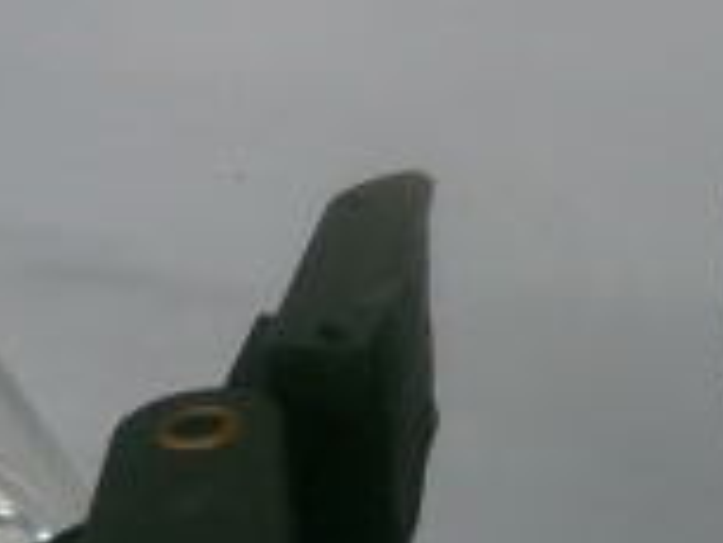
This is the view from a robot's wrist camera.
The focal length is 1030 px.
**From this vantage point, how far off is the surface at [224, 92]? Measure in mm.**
293 mm

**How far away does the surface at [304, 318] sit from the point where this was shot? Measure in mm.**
81 mm

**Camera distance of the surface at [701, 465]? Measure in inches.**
7.3 in

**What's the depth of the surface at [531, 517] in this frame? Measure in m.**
0.187 m

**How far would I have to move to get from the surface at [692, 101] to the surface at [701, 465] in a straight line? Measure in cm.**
10.1 cm

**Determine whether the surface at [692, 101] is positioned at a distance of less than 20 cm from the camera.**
no

